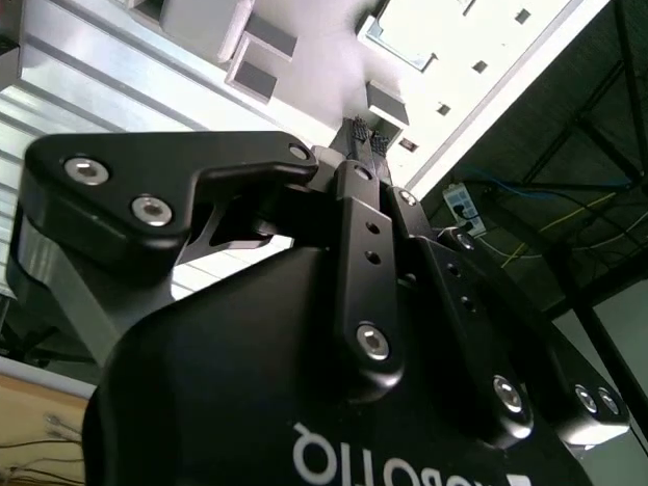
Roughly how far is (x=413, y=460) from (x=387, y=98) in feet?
0.932

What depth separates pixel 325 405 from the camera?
6.7cm

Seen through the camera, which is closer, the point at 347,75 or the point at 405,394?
the point at 405,394

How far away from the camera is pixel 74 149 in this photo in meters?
0.076

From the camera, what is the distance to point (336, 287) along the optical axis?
0.081m

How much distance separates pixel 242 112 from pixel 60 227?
0.289 metres

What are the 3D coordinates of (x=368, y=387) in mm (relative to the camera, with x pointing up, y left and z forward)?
(-24, -7, 68)

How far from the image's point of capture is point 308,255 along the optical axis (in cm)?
9.3

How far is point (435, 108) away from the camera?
12.93 inches

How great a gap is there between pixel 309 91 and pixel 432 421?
286mm

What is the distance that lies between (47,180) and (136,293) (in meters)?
0.024

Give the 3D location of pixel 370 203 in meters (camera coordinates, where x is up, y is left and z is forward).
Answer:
(0.011, -0.013, 0.116)

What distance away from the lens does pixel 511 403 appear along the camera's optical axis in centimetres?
7.6

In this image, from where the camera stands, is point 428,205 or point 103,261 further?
point 428,205

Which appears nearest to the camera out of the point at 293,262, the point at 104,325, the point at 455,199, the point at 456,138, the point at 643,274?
the point at 104,325

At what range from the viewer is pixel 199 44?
16.2 cm

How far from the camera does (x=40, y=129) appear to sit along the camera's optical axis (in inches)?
13.71

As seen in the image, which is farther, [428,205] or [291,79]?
[428,205]

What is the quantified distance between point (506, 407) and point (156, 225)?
7.1 centimetres

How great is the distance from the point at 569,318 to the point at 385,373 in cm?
164.4

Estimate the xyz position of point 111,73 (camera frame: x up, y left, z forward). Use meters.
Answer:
(0.134, 0.167, 0.320)

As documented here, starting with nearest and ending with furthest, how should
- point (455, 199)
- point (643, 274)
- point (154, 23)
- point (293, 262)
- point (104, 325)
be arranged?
point (104, 325), point (293, 262), point (154, 23), point (643, 274), point (455, 199)

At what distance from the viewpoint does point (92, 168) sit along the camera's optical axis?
7.5 centimetres
